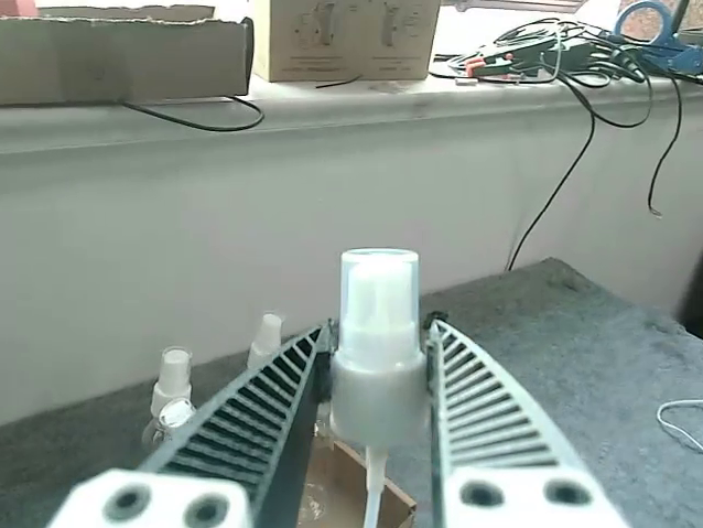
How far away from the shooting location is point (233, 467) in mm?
88

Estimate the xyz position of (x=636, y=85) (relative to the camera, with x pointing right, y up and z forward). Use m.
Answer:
(0.384, 0.241, 0.673)

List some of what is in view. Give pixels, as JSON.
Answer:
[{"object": "tube", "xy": [374, 483]}]

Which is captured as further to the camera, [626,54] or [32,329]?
[626,54]

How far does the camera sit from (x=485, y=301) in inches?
26.29

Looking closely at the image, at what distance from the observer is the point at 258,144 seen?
454 millimetres

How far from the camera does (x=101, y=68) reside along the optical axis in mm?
330

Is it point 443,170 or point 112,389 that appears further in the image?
point 443,170

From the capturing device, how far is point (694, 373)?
22.09 inches

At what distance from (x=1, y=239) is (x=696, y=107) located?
94.5cm

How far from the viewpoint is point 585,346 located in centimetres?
59.1

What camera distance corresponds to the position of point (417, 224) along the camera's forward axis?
0.603 m

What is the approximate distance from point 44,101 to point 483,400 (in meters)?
0.354

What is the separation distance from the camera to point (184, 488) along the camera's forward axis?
0.076 m

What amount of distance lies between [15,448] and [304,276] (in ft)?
0.977

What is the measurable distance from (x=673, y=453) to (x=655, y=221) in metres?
0.562

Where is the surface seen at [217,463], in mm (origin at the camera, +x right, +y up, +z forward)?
(-24, -35, 88)
